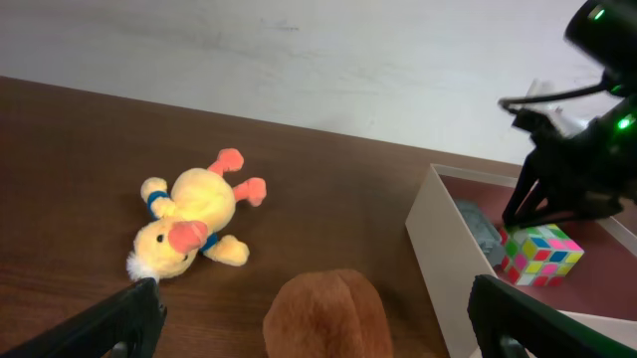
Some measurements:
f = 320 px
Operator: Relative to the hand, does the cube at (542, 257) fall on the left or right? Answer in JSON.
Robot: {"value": "right"}
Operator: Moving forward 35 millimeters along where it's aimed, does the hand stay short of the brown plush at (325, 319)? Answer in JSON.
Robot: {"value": true}
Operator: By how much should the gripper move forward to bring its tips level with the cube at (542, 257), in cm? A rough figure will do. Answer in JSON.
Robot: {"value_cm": 20}
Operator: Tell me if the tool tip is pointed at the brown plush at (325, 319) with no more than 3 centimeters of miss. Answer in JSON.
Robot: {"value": false}
